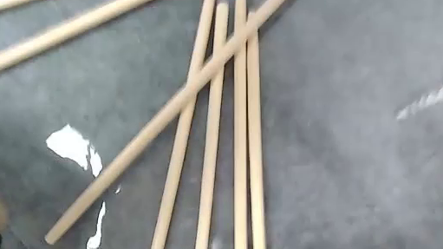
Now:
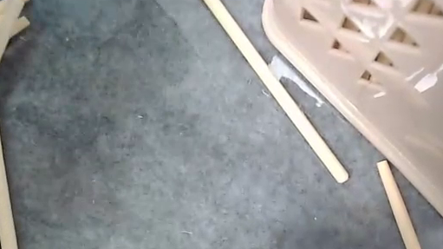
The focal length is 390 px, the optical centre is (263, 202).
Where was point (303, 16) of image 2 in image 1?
out of view
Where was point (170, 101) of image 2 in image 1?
[410, 62]
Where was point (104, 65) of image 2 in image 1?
[367, 6]
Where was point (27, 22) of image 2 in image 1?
out of view
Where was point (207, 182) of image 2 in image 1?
[412, 146]
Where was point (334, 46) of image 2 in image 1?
out of view
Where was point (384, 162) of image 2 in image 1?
out of view
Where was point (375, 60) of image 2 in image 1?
out of view
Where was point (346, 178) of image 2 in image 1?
out of view
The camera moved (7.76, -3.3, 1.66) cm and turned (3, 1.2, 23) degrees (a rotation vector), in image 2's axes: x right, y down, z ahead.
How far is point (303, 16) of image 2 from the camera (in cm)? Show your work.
Same point in image 1: out of view, so can't triangulate
Estimated depth ≈ 14.4 cm
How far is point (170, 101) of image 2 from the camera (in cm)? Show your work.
Same point in image 1: (410, 62)
Lens distortion: small
Without the rotation = (410, 62) rotated by (-3, -1.2, -23) degrees = (338, 42)
Parallax in x = 338 - 170 = 168 px
Pixels from centre = 338 - 263 = 75 px
Depth = (focal length * move right - pixels from centre * move ahead) / parallax = (390 * 7.76 - 75 * 1.66) / 168 = (3026.4 - 124.5) / 168 = 2901.9 / 168 = 17.3 cm
